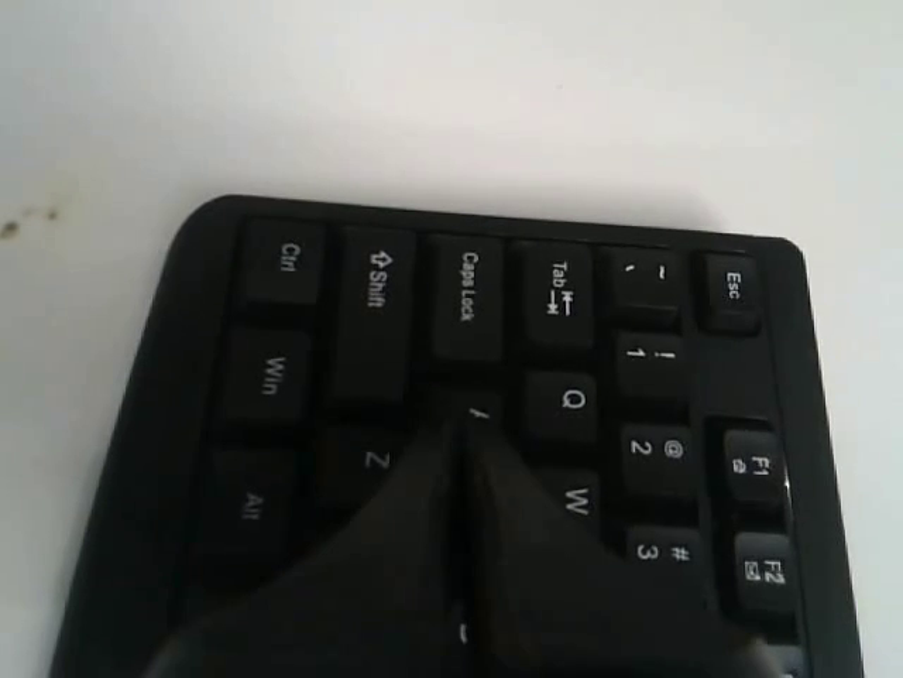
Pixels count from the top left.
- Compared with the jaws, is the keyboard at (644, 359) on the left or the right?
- Right
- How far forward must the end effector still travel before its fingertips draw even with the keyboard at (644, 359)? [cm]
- 2.9 cm
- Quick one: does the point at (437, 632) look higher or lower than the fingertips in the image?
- Lower
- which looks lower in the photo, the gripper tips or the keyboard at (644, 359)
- The gripper tips
